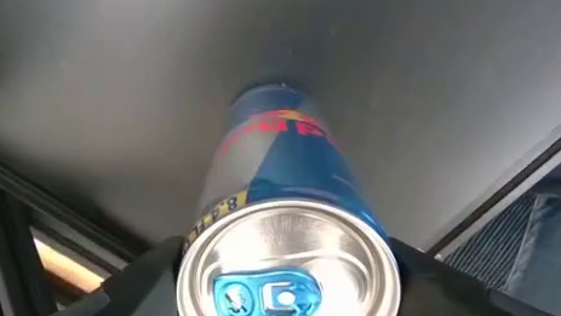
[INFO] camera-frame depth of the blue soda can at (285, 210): 83 millimeters
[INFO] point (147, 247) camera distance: 241 millimeters
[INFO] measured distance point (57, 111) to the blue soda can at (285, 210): 178 millimeters
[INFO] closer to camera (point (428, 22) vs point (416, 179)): point (428, 22)
